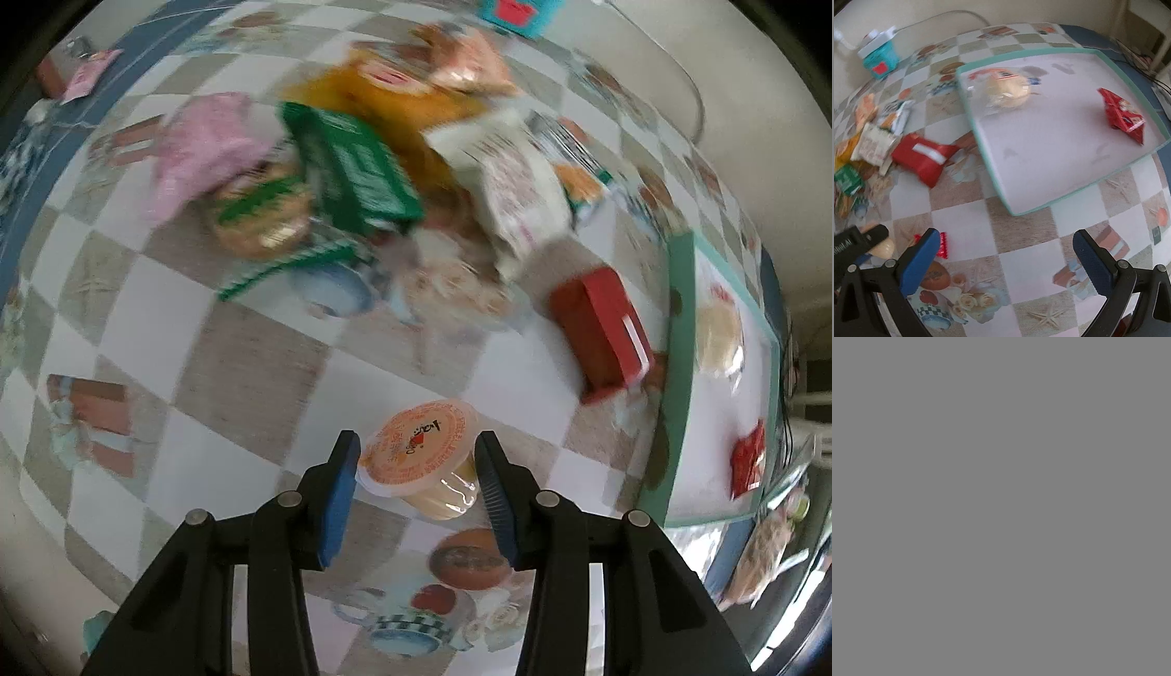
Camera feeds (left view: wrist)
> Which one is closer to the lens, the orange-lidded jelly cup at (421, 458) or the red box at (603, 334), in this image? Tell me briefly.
Closer: the orange-lidded jelly cup
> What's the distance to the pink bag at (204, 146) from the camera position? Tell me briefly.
It's roughly 9.1 cm from the lens.
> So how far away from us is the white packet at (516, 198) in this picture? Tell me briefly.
About 13.5 cm.
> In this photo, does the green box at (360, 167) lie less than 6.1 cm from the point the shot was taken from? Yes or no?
no
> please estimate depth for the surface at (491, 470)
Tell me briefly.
About 9.1 cm.
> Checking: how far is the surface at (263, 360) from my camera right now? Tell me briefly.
The camera is 13.3 cm from the surface at (263, 360).
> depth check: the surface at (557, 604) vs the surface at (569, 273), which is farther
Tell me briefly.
It would be the surface at (569, 273).
